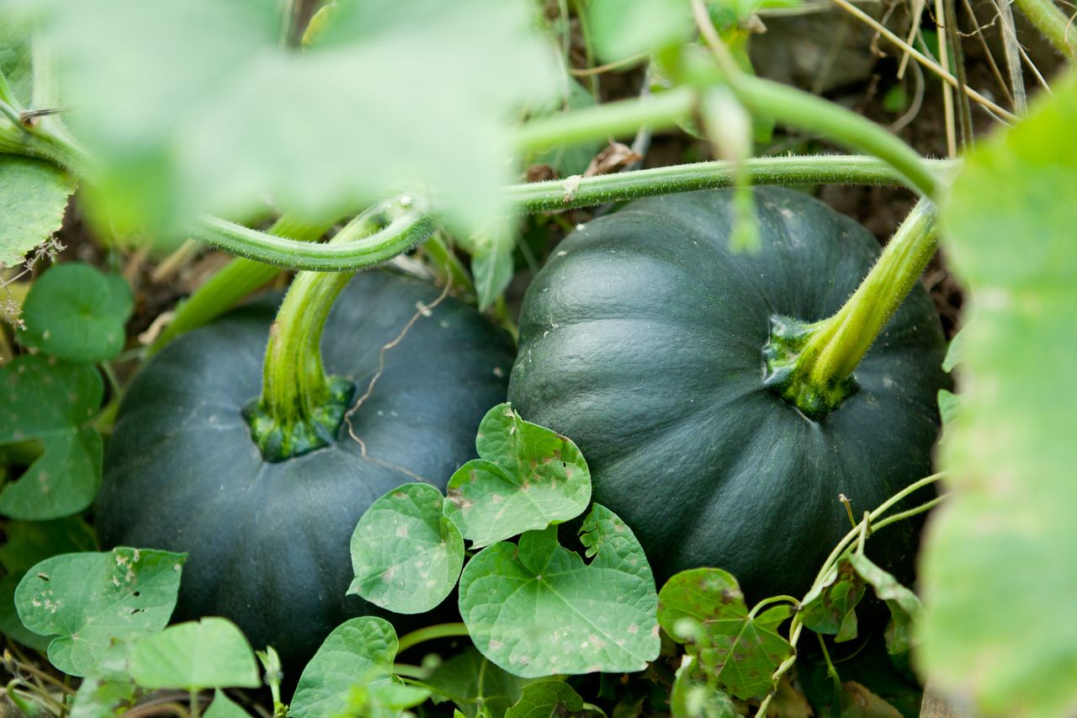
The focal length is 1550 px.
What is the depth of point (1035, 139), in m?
0.435
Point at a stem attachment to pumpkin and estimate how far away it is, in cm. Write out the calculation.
Position in the image: (299, 355)
Edges: (269, 460), (377, 206)
Size in the image = √((377 - 269)² + (460 - 206)²) = 276 px
Actual size ≈ 11.6 cm
Depth = focal length × actual size / size in the image = 1550 × 11.6 / 276 = 65.1 cm
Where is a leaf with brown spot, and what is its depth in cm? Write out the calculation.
Position in the image: (517, 480)
Edges: (446, 515), (579, 449)
Size in the image = √((579 - 446)² + (515 - 449)²) = 148 px
Actual size ≈ 5.6 cm
Depth = focal length × actual size / size in the image = 1550 × 5.6 / 148 = 58.6 cm
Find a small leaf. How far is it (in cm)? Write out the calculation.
Position in the image: (564, 603)
Edges: (460, 613), (656, 598)
Size in the image = √((656 - 460)² + (613 - 598)²) = 197 px
Actual size ≈ 7.2 cm
Depth = focal length × actual size / size in the image = 1550 × 7.2 / 197 = 56.6 cm
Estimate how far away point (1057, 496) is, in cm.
41.5
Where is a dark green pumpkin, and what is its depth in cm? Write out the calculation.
Position in the image: (706, 396)
Edges: (557, 250), (912, 532)
Size in the image = √((912 - 557)² + (532 - 250)²) = 453 px
Actual size ≈ 17.6 cm
Depth = focal length × actual size / size in the image = 1550 × 17.6 / 453 = 60.2 cm
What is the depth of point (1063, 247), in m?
0.431
